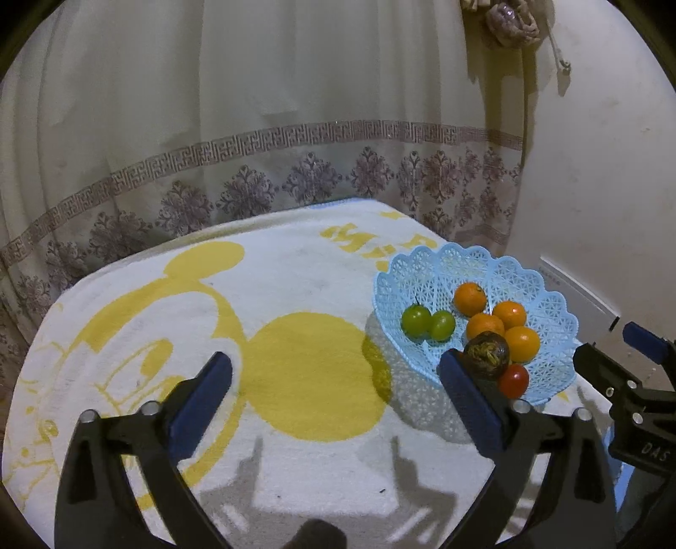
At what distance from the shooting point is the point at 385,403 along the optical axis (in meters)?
0.200

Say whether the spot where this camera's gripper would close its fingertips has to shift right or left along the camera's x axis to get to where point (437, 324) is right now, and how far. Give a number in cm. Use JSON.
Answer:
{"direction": "right", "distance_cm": 9.6}

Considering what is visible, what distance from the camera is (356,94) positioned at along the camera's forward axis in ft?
1.637

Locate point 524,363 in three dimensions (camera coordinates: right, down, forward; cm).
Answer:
(18.7, 8.3, 19.7)

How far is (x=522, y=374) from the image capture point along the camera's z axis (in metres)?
0.155

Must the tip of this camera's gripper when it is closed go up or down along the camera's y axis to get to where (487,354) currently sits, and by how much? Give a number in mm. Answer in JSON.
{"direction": "down", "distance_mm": 22}

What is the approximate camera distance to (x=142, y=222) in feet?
1.444

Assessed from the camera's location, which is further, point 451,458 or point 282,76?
point 282,76

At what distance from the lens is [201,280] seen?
354 millimetres

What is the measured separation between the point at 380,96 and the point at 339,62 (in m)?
0.137

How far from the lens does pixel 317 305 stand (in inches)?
12.01

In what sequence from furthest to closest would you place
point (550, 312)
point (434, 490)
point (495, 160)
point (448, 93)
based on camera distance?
point (495, 160), point (448, 93), point (550, 312), point (434, 490)

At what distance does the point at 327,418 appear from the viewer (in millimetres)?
194

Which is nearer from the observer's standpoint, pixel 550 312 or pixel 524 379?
pixel 524 379

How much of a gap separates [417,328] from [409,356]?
0.063 metres

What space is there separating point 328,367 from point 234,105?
0.512m

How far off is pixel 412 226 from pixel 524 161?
0.728m

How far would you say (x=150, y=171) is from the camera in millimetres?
400

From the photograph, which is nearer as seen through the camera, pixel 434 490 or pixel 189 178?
pixel 434 490

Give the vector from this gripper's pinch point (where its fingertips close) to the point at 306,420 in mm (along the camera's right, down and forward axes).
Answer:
(-23, 83, 63)

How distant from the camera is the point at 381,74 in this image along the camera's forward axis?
48.4 centimetres

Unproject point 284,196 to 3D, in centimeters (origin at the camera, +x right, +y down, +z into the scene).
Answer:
(-12.1, -19.8, 59.0)

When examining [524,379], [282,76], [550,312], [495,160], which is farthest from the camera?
[495,160]

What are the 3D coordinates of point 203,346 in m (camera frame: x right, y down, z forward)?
(-0.149, 0.076, 0.260)

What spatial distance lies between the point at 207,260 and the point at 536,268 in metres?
1.094

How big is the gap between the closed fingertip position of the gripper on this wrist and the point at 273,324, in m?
0.170

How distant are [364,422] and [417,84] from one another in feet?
2.136
